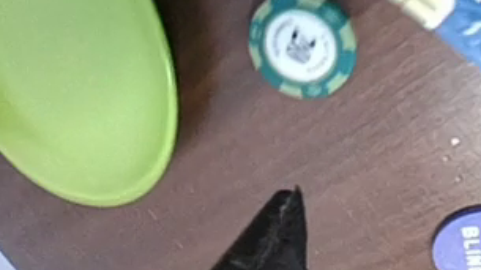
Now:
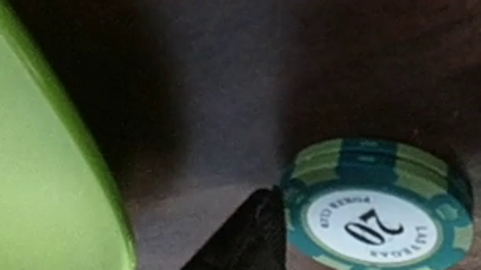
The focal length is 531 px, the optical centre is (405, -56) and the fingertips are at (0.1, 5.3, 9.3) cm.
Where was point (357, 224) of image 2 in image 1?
[291, 45]
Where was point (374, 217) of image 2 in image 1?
[298, 34]
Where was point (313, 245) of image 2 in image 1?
[275, 76]
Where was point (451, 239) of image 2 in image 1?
[341, 40]
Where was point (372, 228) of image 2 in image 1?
[300, 45]
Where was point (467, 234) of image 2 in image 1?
[349, 32]
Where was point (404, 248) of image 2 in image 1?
[320, 60]
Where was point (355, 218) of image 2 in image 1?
[289, 40]
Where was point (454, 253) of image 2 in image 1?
[349, 54]
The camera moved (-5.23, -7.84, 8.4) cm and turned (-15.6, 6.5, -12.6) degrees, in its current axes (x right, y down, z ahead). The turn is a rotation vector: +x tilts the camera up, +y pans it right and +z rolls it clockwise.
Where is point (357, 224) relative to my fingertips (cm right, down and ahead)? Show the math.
Same point in image 1: (291, 45)
Lens distortion: large, but it has little effect on this depth
With the camera's turn undone = (291, 45) rotated by (15.6, -6.5, 12.6) degrees = (224, -134)
Shift in y = -134 - 224 = -358 px
Pixels from centre = -134 - (-56) = -78 px
Depth = (focal length * move down - pixels from centre * move ahead) / shift = (531 * (-7.84) - (-78) * 8.4) / (-358) = (-4163.04 - (-655.2)) / (-358) = -3507.84 / (-358) = 9.8 cm
Right of the camera: about -1.0 cm
Down from the camera: about 5.7 cm
From the fingertips = (right, down, depth) - fingertips = (-1.0, 5.7, 9.8) - (0.1, 5.3, 9.3) = (-1.1, 0.4, 0.5) cm
Is that point where the fingertips would close? yes
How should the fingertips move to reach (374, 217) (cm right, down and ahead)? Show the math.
Same point in image 1: (298, 34)
Lens distortion: large, but it has little effect on this depth
With the camera's turn undone = (298, 34) rotated by (15.6, -6.5, 12.6) degrees = (232, -143)
Shift in y = -143 - 217 = -360 px
Pixels from centre = -143 - (-56) = -87 px
Depth = (focal length * move down - pixels from centre * move ahead) / shift = (531 * (-7.84) - (-87) * 8.4) / (-360) = (-4163.04 - (-730.8)) / (-360) = -3432.24 / (-360) = 9.5 cm
Right of the camera: about -0.6 cm
Down from the camera: about 5.4 cm
From the fingertips = (right, down, depth) - fingertips = (-0.6, 5.4, 9.5) - (0.1, 5.3, 9.3) = (-0.7, 0.1, 0.2) cm
Is that point where the fingertips would close? yes
